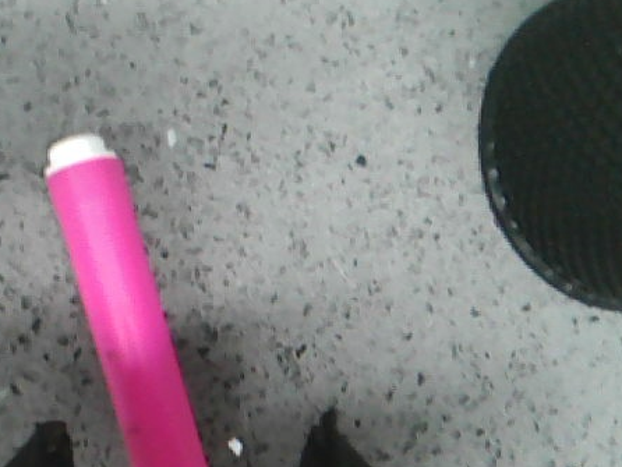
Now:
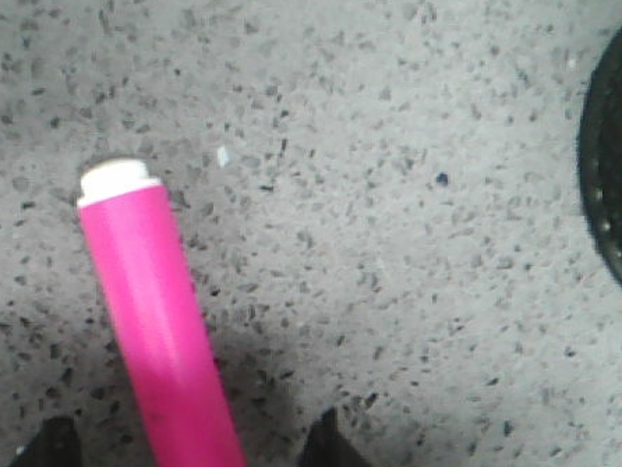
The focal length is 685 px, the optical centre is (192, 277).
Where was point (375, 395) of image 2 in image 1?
[304, 346]
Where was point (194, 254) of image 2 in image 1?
[147, 221]
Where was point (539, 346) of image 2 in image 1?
[447, 306]
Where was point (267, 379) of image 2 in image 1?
[210, 331]
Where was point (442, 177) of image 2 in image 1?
[361, 158]
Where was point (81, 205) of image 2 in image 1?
[48, 173]
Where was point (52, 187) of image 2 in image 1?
[24, 161]
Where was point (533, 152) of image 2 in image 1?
[439, 138]
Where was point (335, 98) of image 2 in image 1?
[268, 89]
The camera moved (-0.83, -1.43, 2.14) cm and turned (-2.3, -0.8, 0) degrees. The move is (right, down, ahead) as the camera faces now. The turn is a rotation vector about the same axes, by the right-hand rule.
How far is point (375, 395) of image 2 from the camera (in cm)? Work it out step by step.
Match in image 1: (304, 346)
Lens distortion: small
With the camera's turn undone = (304, 346) rotated by (2.3, 0.8, 0) degrees = (313, 318)
Shift in y = 318 - 395 = -77 px
Pixels from centre = 318 - 277 = 41 px
Depth = (focal length * move down - pixels from centre * move ahead) / shift = (685 * (-1.43) - 41 * 2.14) / (-77) = (-979.55 - 87.74) / (-77) = -1067.29 / (-77) = 13.9 cm
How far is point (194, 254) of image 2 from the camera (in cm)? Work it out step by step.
Match in image 1: (147, 221)
Lens distortion: small
With the camera's turn undone = (147, 221) rotated by (2.3, 0.8, 0) degrees = (156, 193)
Shift in y = 193 - 254 = -61 px
Pixels from centre = 193 - 277 = -84 px
Depth = (focal length * move down - pixels from centre * move ahead) / shift = (685 * (-1.43) - (-84) * 2.14) / (-61) = (-979.55 - (-179.76)) / (-61) = -799.79 / (-61) = 13.1 cm
